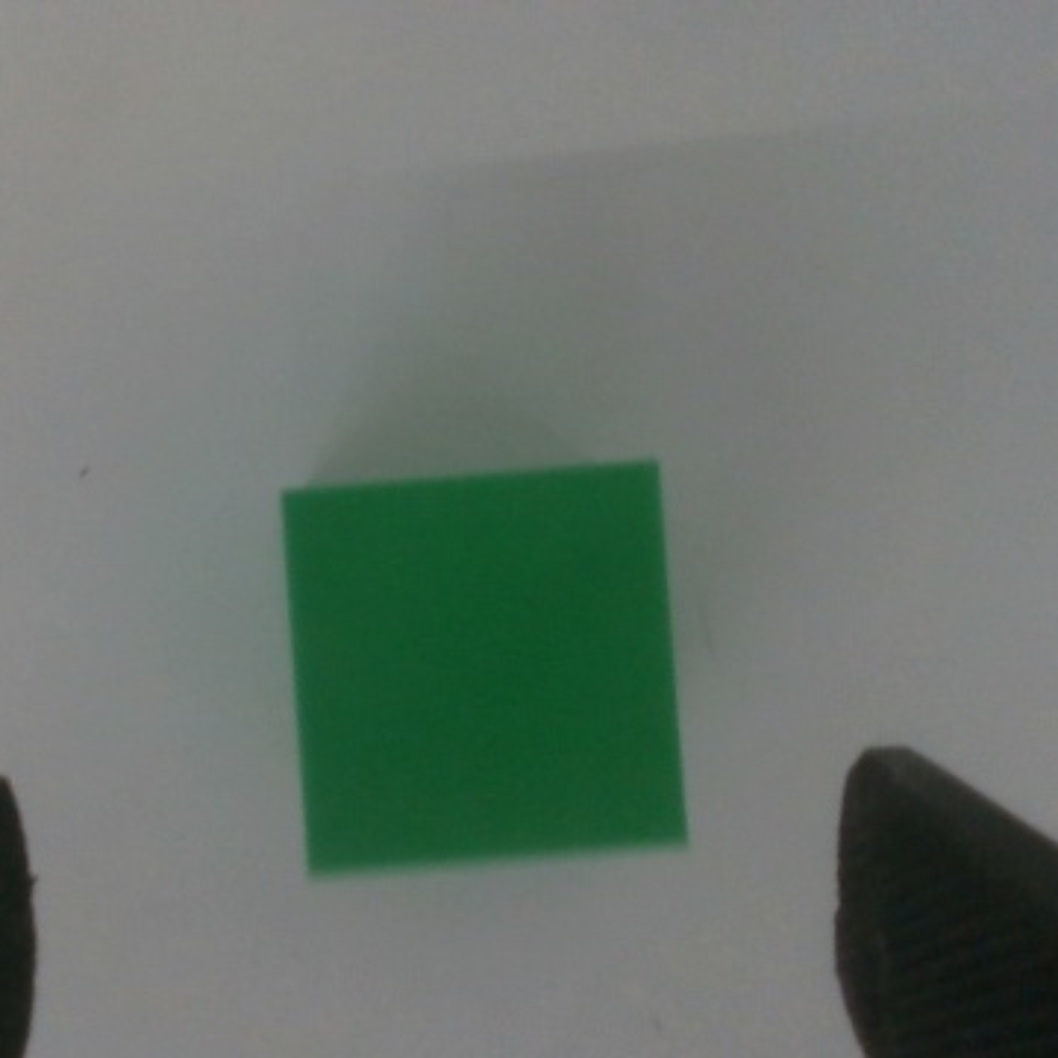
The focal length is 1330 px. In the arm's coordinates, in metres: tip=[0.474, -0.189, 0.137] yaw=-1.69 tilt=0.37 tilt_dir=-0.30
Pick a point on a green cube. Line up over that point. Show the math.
Green cube: at (477, 583)
Spot straight below the gripper: (409, 774)
Error right in the picture ≈ 0.009 m
Error up in the picture ≈ 0.024 m
Picture right, in the arm's axes = (cos(yaw), sin(yaw)) = (cos(-1.69), sin(-1.69)) = (-0.119, -0.993)
Picture up, in the arm's axes = (-sin(yaw), cos(yaw)) = (0.993, -0.119)
Move = error right * picture right + error up * picture up = 0.009 * (-0.119, -0.993) + 0.024 * (0.993, -0.119) = (0.023, -0.012) m
Target = tip + move = (0.474, -0.189) + (0.023, -0.012) = (0.497, -0.201) m
Distance to move = sqrt(0.023^2 + (-0.012)^2) = 0.026 m
Lined up before moving (within 0.02 m)? 0.026 >= 0.02, so no
